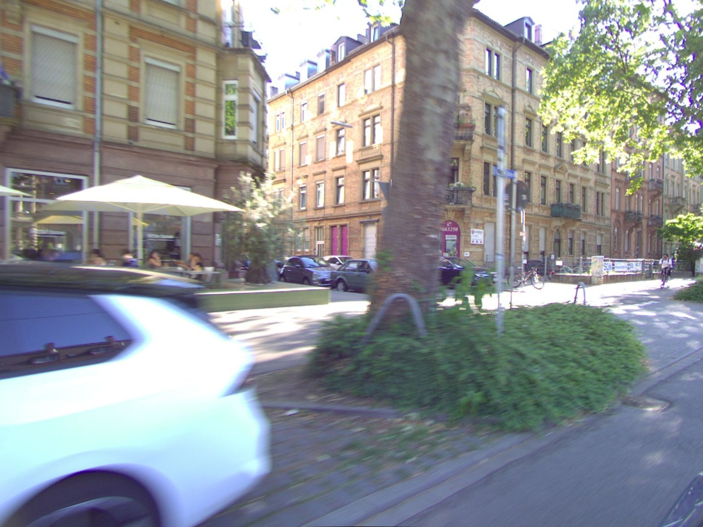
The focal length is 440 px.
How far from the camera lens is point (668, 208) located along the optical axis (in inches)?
1934

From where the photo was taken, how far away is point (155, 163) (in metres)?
14.4

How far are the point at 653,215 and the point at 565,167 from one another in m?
21.8

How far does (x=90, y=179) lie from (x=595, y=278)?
72.6ft

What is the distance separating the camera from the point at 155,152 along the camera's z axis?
1424cm

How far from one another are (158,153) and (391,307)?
481 inches

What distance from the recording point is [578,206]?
31548mm

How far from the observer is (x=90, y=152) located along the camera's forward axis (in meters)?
13.3

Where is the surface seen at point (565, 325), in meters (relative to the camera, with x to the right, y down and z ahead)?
(3.10, 0.86, 6.24)

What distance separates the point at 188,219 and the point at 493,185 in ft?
64.3

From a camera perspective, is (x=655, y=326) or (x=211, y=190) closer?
(x=655, y=326)

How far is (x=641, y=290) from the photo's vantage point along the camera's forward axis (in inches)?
723

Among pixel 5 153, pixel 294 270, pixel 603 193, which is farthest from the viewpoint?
pixel 603 193

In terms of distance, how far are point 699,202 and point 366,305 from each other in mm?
68697

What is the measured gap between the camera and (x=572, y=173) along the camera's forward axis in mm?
33140

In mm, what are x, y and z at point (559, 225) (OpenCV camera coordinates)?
(15501, -2678, 32033)

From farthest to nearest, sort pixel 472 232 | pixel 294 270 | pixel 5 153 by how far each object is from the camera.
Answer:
pixel 472 232 > pixel 294 270 > pixel 5 153

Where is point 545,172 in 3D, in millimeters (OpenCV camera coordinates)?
(13807, -6186, 30571)

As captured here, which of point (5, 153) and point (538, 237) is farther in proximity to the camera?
point (538, 237)

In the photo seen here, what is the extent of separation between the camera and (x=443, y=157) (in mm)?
4721

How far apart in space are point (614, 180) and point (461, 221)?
22.7 m

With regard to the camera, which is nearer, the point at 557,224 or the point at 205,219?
the point at 205,219

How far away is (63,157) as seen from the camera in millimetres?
12935
